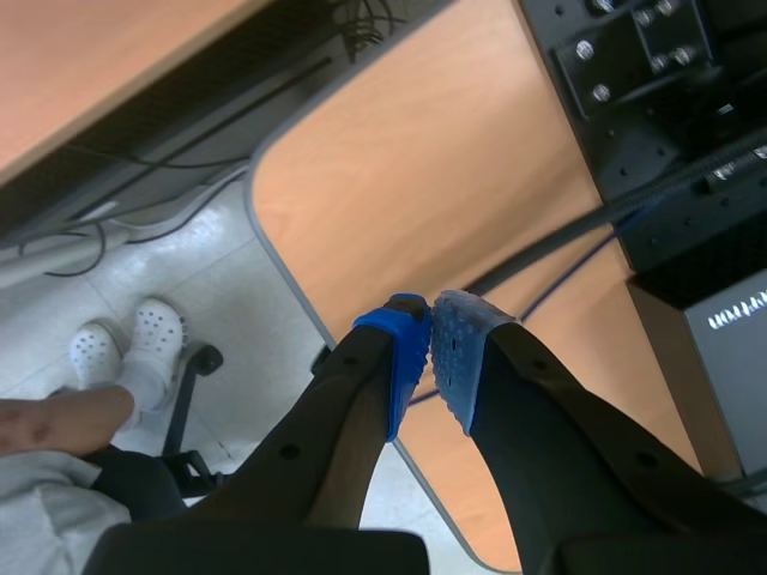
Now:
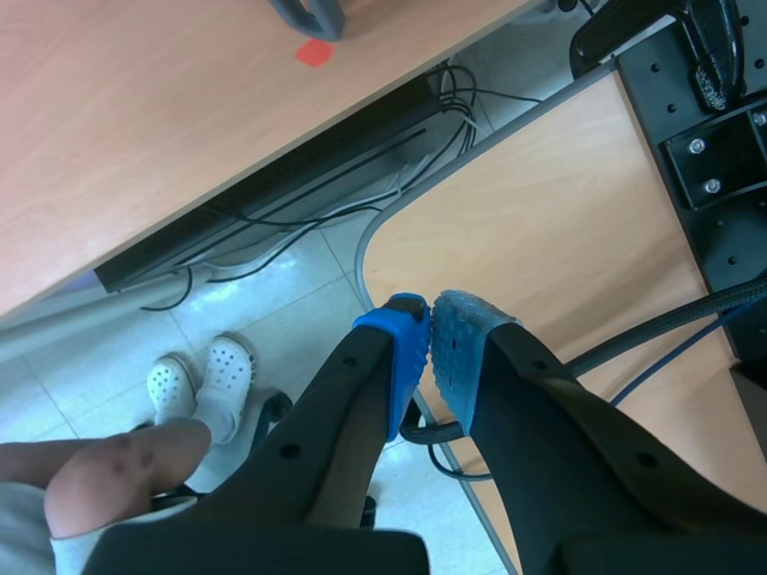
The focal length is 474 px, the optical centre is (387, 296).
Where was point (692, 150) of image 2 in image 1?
[581, 56]
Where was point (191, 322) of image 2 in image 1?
[112, 287]
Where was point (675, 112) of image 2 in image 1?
[563, 14]
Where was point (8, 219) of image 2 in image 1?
out of view
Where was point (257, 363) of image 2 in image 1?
[188, 325]
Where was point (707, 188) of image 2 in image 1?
[597, 96]
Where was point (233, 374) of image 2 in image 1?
[162, 336]
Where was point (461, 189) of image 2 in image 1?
[351, 107]
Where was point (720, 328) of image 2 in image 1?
[616, 241]
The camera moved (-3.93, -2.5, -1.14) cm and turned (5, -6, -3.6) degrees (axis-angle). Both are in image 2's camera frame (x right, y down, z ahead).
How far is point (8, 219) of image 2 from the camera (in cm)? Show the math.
Same point in image 1: out of view, so can't triangulate
Estimated depth: about 39.7 cm
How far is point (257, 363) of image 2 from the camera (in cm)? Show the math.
Same point in image 1: (188, 325)
Lens distortion: small
Without the rotation = (188, 325) rotated by (-5, 6, 3.6) degrees = (240, 354)
Parallax in x = 240 - 257 = -17 px
Pixels from centre = 240 - 387 = -147 px
Depth = (focal length * move right - pixels from centre * move ahead) / parallax = (474 * (-3.93) - (-147) * (-1.14)) / (-17) = (-1862.82 - 167.58) / (-17) = -2030.4 / (-17) = 119.4 cm
